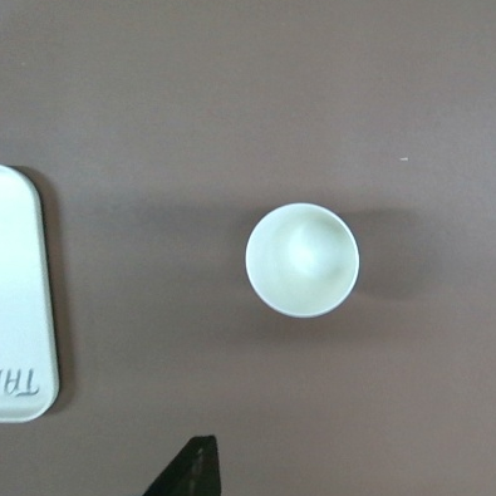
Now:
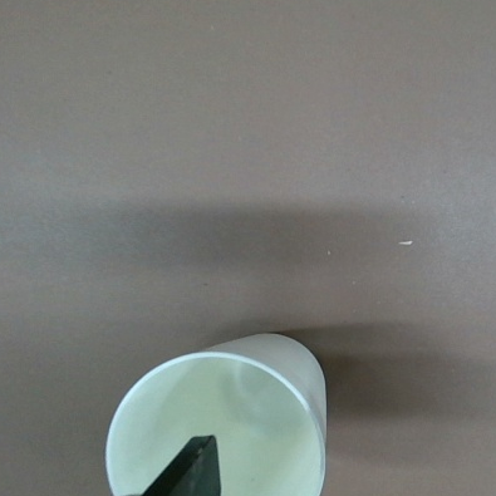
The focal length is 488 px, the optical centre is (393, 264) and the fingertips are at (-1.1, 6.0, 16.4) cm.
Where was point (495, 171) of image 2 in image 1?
[460, 113]
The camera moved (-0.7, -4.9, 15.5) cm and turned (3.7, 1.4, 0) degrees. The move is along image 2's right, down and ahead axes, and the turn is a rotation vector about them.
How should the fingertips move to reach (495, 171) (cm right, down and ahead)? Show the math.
In image 1: (460, 113)
Lens distortion: small
With the camera's turn undone = (460, 113) rotated by (-3.7, -1.4, 0) degrees = (447, 147)
Parallax in x = 447 - 495 = -48 px
Pixels from centre = 447 - 393 = 54 px
Depth = (focal length * move right - pixels from centre * move ahead) / parallax = (488 * (-0.7) - 54 * 15.5) / (-48) = (-341.6 - 837) / (-48) = -1178.6 / (-48) = 24.6 cm
Right of the camera = (x - centre x) * depth / focal length = (495 - 393) * 24.6 / 488 = 5.1 cm
Down from the camera = (y - centre y) * depth / focal length = (171 - 264) * 24.6 / 488 = -4.7 cm
From the fingertips = (right, down, depth) - fingertips = (5.1, -4.7, 24.6) - (-1.1, 6.0, 16.4) = (6.2, -10.7, 8.2) cm
Between the fingers? no
